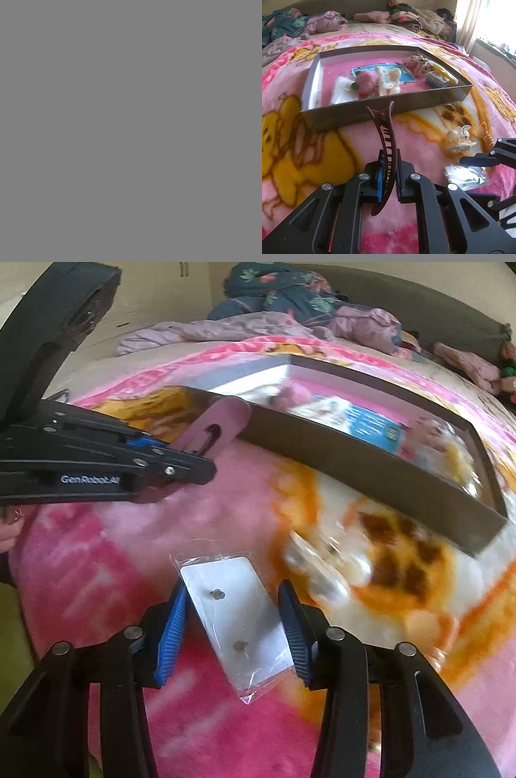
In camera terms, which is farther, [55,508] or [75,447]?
[55,508]

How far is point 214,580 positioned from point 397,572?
0.11 metres

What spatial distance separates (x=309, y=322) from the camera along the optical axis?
0.93 metres

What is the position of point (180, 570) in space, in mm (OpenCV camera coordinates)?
(-35, 24, 110)

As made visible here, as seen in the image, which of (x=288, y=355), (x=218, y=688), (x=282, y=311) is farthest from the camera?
(x=282, y=311)

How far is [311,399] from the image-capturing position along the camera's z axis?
0.22m

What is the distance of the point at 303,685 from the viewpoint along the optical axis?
0.10 metres

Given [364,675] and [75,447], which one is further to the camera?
[75,447]

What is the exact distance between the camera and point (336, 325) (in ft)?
3.10

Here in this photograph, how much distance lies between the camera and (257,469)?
188 mm

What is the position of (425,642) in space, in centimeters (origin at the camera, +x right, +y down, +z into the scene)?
(9.7, 6.8, 10.6)

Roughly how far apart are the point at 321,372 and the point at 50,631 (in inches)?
17.38

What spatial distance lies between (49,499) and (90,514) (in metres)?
0.11

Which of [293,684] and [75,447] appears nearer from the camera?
[75,447]

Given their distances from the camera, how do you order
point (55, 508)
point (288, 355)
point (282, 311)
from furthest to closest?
point (282, 311), point (288, 355), point (55, 508)

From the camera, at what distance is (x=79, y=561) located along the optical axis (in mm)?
139

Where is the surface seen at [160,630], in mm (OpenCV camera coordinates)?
(-32, 37, 74)

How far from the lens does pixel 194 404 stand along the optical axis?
216 mm

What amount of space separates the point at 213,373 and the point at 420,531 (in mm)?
253

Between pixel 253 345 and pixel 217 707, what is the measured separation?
66.8cm

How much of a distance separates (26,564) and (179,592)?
16.3 cm

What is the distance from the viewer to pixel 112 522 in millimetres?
159

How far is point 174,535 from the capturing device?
0.15m
